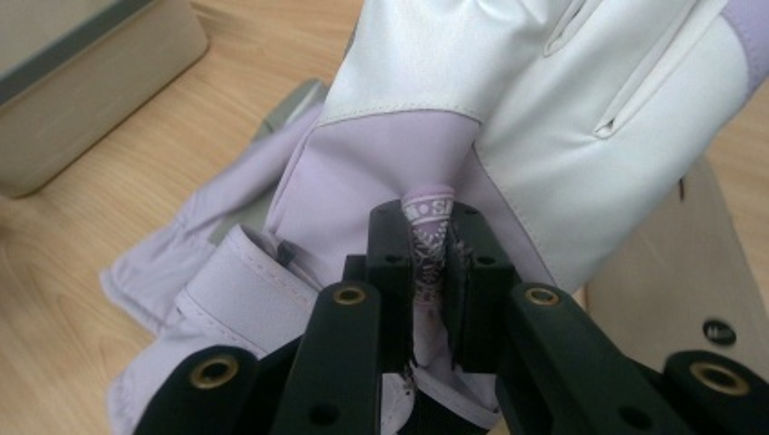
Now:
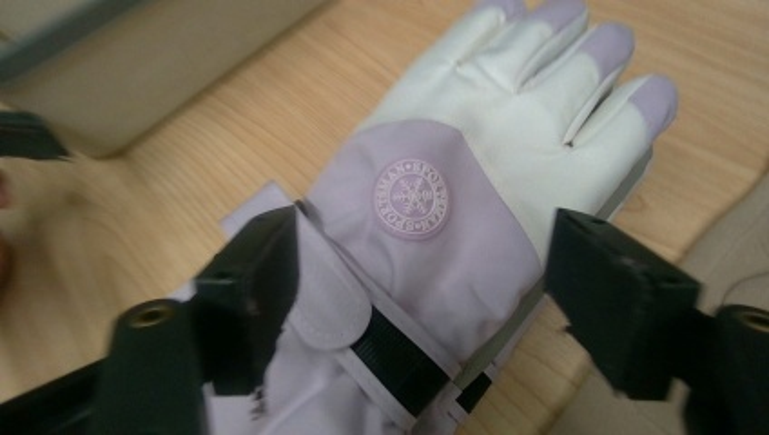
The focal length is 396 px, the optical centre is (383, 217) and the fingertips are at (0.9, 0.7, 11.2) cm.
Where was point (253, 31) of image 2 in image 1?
[134, 88]
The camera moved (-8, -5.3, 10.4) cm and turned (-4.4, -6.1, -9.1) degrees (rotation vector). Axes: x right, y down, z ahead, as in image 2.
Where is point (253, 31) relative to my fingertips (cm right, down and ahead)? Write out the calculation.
Same point in image 1: (134, 88)
Lens distortion: small
With the camera's turn undone = (134, 88) rotated by (4.4, 6.1, 9.1) degrees = (207, 28)
Parallax in x = 207 - 253 = -46 px
Pixels from centre = 207 - 383 = -176 px
Depth = (focal length × move right - pixels from centre × move ahead) / parallax = (396 × (-8) - (-176) × 10.4) / (-46) = (-3168 - (-1830.4)) / (-46) = -1337.6 / (-46) = 29.1 cm
Right of the camera ≈ -9.7 cm
Down from the camera ≈ -13.8 cm
Offset = (right, down, depth) - fingertips = (-9.7, -13.8, 29.1) - (0.9, 0.7, 11.2) = (-10.6, -14.5, 17.9) cm
If I closed now, would that point be between the fingertips? no
